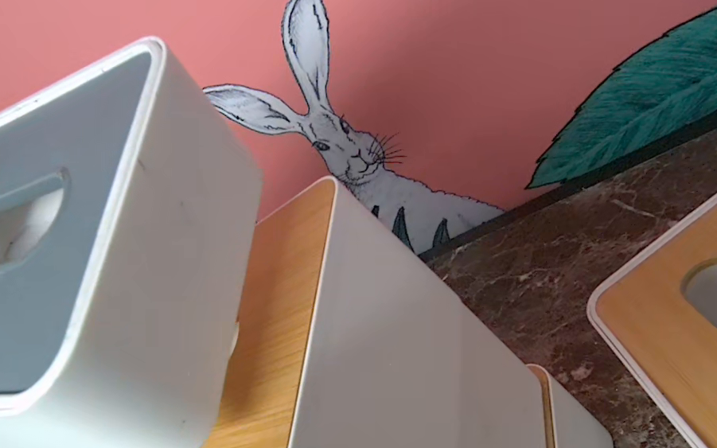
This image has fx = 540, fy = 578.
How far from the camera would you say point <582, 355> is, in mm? Somewhere near 429 millimetres.
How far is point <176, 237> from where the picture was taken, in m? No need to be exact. Point <176, 237> sits about 0.16 metres away.
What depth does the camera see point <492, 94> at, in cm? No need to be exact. Roughly 51 centimetres.
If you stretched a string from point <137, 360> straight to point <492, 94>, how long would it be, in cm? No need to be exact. Roughly 43 centimetres.
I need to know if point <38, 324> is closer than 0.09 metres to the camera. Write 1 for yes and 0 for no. 0
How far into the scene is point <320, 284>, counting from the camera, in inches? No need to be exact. I'd estimate 8 inches.
